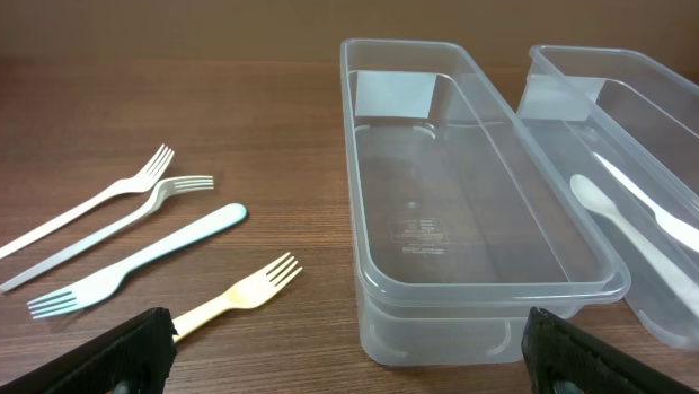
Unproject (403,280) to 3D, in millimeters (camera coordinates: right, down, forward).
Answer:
(41, 64, 281)

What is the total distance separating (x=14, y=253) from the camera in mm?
280

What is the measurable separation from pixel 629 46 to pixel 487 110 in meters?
0.474

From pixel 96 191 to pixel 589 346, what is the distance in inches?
15.21

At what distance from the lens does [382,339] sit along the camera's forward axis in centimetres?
21.2

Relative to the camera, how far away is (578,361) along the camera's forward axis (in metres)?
0.072

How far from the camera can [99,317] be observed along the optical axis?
0.245m

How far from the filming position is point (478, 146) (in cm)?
37.2

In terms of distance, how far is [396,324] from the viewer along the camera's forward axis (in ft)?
0.640

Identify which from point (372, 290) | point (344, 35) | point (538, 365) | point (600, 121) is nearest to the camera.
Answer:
point (538, 365)

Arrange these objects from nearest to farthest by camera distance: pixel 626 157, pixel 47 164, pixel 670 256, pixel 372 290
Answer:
1. pixel 372 290
2. pixel 670 256
3. pixel 626 157
4. pixel 47 164

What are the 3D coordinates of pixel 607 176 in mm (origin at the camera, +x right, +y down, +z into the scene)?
(239, -19, 335)

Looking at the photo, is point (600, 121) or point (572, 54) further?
point (572, 54)

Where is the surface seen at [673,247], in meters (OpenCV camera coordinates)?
(0.236, 0.037, 0.262)

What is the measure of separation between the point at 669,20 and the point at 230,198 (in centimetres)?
72.5

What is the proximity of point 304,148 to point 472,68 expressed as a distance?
7.51 inches

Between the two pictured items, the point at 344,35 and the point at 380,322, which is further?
the point at 344,35

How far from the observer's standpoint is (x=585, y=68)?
0.413 metres

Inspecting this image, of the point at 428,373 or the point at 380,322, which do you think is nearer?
the point at 380,322

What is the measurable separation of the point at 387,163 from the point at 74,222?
0.952 ft

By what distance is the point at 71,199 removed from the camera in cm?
32.6

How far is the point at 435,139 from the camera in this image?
43.0cm

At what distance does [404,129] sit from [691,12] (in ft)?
1.756
